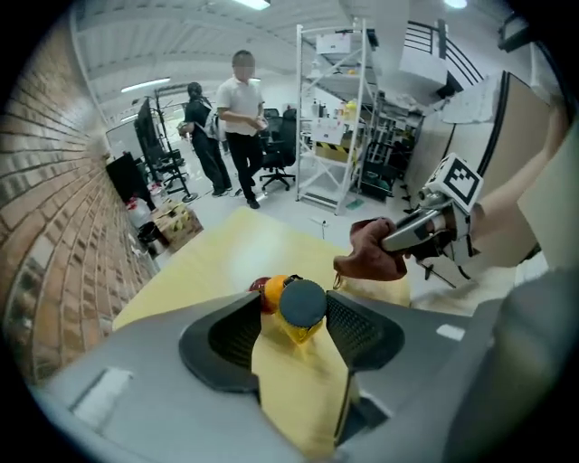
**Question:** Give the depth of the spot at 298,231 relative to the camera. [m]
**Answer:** 0.42 m from the camera.

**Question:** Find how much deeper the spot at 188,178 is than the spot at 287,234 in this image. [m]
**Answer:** Estimated 2.14 m.

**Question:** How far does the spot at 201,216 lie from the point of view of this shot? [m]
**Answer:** Close to 1.62 m.

